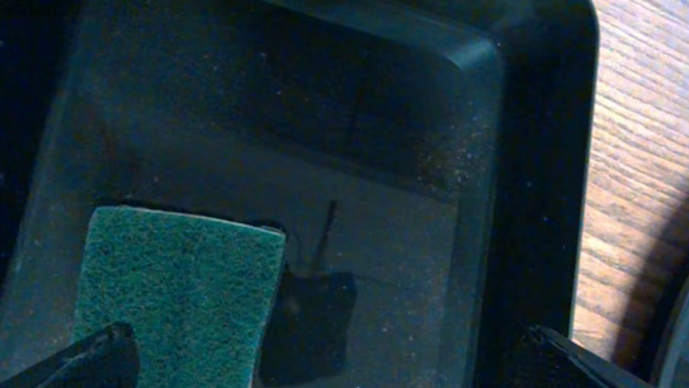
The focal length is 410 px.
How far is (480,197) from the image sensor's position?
18.0cm

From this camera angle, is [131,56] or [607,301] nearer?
[131,56]

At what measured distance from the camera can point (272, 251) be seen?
12.8 cm

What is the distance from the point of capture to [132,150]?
0.142 meters

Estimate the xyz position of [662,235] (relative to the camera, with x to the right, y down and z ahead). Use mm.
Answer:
(159, 21, 211)

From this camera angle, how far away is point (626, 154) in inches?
8.23

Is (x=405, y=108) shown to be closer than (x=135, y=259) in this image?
No

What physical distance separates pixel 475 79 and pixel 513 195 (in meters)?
0.055

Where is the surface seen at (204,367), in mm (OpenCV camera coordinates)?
(-42, 52, 120)

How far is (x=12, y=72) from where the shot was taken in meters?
0.116

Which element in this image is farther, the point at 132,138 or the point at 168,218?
the point at 132,138

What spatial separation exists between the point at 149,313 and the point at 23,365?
0.050 meters

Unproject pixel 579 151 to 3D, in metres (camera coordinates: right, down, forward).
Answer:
(0.083, -0.015, 0.149)

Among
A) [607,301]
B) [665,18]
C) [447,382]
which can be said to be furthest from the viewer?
[665,18]

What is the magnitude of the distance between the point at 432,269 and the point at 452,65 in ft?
0.293

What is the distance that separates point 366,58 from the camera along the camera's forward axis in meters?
0.172

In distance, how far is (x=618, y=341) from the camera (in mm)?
195

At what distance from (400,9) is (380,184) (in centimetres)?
7.7

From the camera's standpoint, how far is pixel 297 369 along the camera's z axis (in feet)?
0.492

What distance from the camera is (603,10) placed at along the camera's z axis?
0.215 meters

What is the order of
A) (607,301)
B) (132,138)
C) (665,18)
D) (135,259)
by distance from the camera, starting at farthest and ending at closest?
1. (665,18)
2. (607,301)
3. (132,138)
4. (135,259)

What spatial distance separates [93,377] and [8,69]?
0.095 metres

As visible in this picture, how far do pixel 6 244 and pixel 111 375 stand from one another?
76mm
